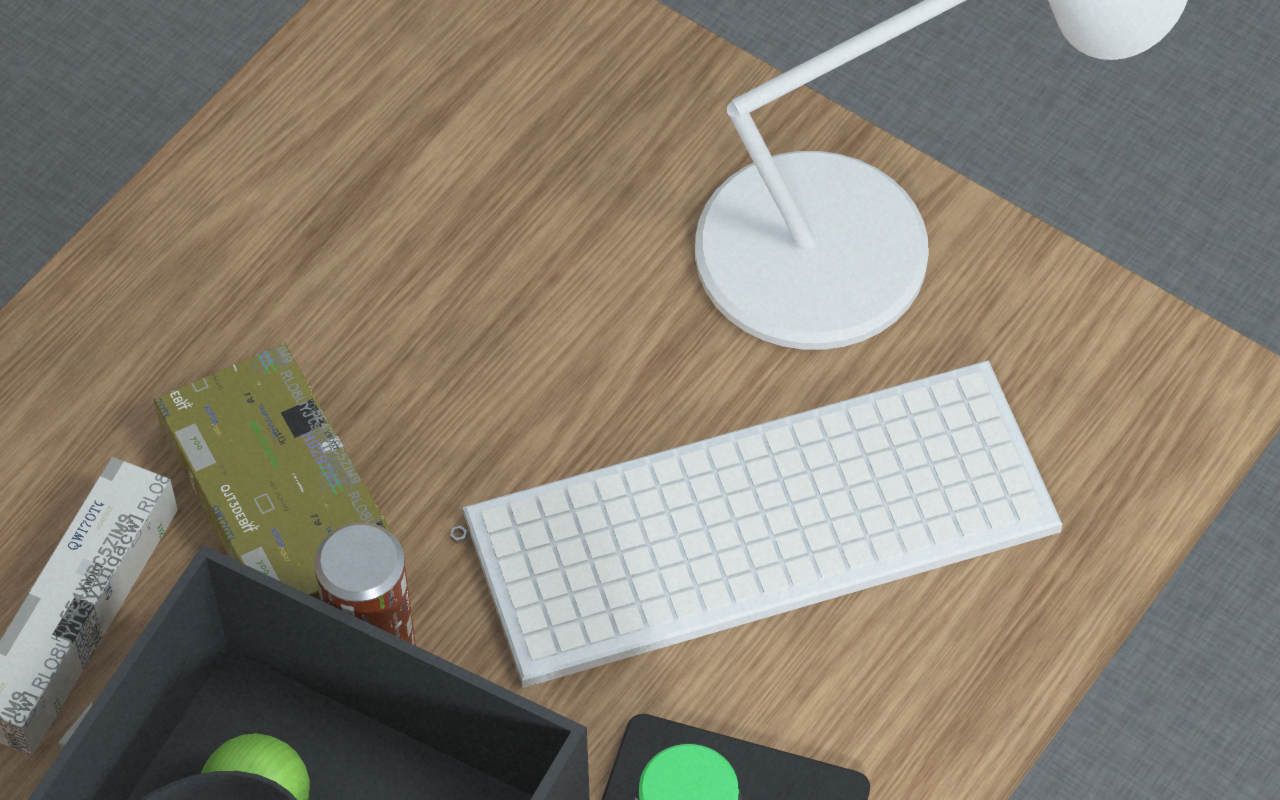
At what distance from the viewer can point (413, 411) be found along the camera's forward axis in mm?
2167

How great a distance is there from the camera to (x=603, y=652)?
2.058 meters

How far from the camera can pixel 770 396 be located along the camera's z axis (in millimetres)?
2172

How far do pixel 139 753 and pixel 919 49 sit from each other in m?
1.676

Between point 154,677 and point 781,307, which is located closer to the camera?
point 154,677

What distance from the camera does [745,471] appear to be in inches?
83.70

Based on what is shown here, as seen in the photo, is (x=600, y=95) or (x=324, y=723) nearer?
(x=324, y=723)

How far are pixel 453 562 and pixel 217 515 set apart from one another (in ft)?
0.498

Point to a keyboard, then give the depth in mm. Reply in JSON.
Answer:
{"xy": [758, 522], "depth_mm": 2103}

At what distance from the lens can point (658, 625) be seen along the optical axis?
81.39 inches

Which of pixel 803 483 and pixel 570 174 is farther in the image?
pixel 570 174

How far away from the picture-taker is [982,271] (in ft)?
7.295

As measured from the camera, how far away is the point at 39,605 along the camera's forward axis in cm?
204.6

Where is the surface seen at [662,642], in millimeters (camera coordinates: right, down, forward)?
(14, 151, 2067)

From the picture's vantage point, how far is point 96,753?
76.40 inches

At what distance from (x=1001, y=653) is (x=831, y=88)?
4.746 feet

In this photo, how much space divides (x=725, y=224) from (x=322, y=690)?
42.7 centimetres

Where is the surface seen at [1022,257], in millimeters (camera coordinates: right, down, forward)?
(257, -96, 2229)
